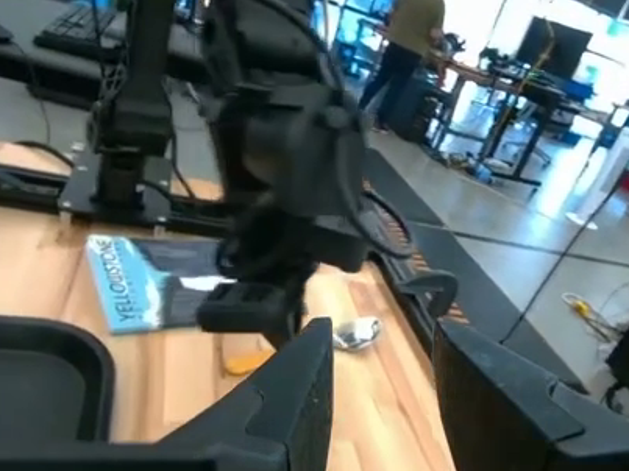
the point at (x=264, y=426) compared to the table located at (x=467, y=72), nearer: the point at (x=264, y=426)
the point at (x=517, y=5) distance from viewpoint: 4.8 meters
the point at (x=618, y=88) z-depth: 4.8 meters
direct distance the point at (x=618, y=88)–the table located at (x=467, y=72): 1.7 meters
sensor-to-point at (x=341, y=122) distance: 0.3 meters
depth of the point at (x=177, y=74): 1.0 meters
the point at (x=492, y=279) camera depth: 2.7 meters
